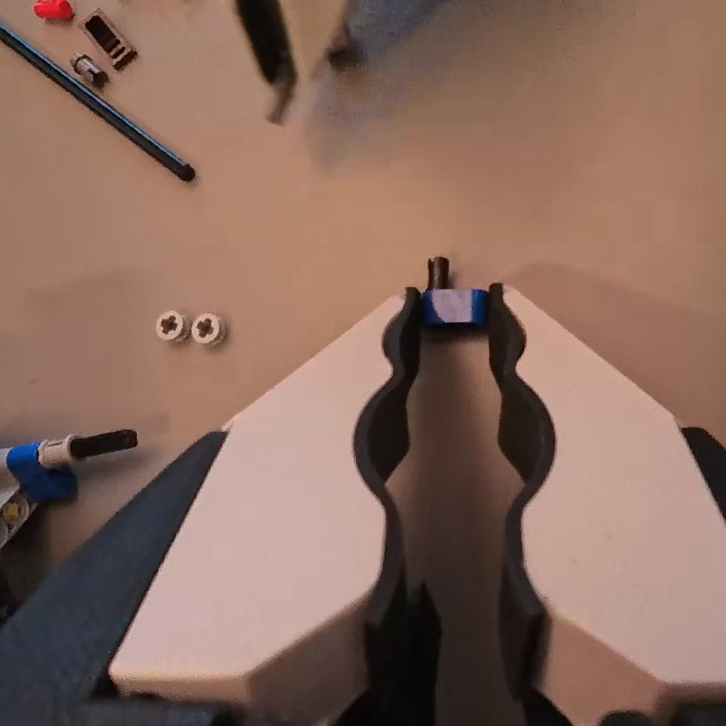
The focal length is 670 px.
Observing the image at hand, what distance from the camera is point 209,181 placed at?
18.6 cm

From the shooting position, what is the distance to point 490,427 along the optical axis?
147 mm

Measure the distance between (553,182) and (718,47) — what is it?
4.9 cm

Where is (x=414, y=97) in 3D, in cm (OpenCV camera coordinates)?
(1.5, -6.7, 17.1)

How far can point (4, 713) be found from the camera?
66mm

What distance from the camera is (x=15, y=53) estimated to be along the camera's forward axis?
218 mm

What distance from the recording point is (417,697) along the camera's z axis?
139 mm

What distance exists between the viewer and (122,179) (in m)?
0.195

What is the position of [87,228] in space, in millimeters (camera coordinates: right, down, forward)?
(-72, -36, 195)

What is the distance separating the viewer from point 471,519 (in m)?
0.144

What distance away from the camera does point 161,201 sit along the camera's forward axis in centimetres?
18.9

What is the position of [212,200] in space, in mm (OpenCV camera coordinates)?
(-37, -42, 184)

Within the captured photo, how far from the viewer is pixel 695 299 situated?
137 mm
